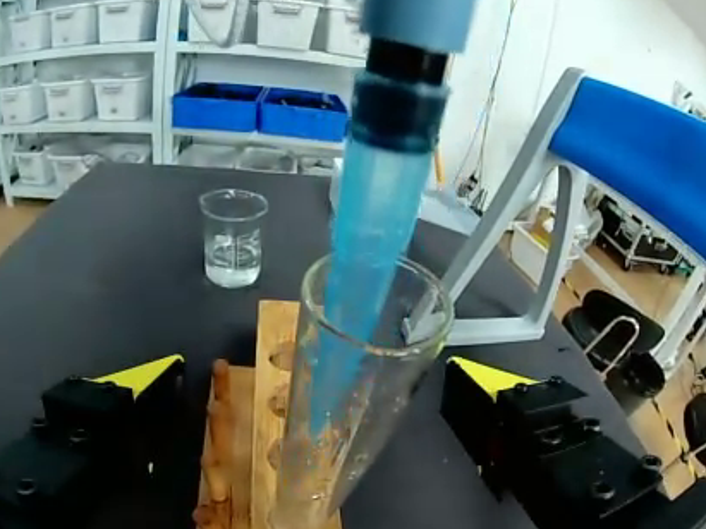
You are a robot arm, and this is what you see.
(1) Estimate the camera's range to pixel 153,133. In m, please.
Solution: about 1.522 metres
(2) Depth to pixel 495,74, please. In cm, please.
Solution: about 207.8 centimetres
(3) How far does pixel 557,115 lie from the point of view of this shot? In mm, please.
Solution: about 224 millimetres
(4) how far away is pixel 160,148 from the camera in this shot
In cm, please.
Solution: about 157.5 centimetres
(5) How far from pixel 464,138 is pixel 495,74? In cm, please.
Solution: about 51.7 centimetres
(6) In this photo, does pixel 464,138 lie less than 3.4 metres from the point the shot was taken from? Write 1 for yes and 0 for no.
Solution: 1
